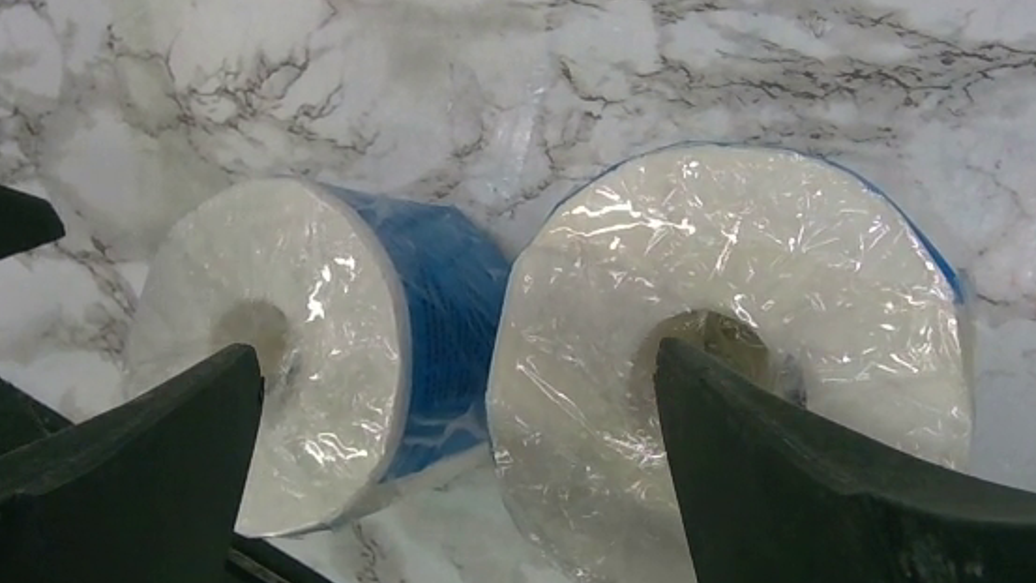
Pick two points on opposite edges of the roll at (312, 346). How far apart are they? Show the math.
Real span: about 10.2 cm
Endpoints: (289, 533), (332, 188)
Span in pixels = sqrt((332 - 289)^2 + (533 - 188)^2) = 348 px
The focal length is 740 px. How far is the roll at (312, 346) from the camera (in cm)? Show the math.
Distance = focal length * real span / span in pixels = 740 * 10.2 / 348 = 21.7 cm
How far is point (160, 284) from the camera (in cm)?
24.2
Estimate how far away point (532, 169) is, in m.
0.30
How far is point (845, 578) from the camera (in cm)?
7.1
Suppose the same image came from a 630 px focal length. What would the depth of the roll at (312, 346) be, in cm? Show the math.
Distance = focal length * real span / span in pixels = 630 * 10.2 / 348 = 18.5 cm
